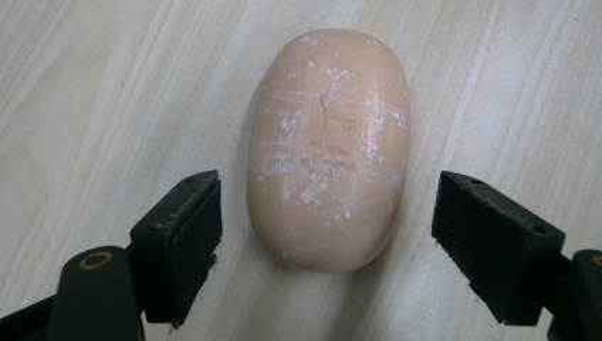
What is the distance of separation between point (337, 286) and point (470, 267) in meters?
0.06

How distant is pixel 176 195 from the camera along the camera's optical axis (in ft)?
0.26

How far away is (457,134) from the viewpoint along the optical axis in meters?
0.13

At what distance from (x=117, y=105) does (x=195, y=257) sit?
0.320ft

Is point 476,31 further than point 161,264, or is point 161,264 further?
point 476,31

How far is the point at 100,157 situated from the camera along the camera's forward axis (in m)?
0.14

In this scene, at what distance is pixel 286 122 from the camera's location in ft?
0.36

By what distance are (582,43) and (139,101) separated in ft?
0.65

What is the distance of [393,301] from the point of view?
4.95 inches

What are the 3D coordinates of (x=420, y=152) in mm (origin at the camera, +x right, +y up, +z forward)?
(51, 8, 132)

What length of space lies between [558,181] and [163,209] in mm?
152

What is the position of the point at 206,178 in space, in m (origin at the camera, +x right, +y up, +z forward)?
(-0.027, -0.002, 0.088)

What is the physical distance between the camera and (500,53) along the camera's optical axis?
5.34 inches

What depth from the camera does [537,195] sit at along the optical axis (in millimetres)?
129

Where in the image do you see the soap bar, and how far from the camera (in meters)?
(327, 145), 0.106 meters

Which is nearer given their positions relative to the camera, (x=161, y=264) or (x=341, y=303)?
(x=161, y=264)

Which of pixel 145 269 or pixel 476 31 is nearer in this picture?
pixel 145 269

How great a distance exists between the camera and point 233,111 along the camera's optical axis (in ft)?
0.45
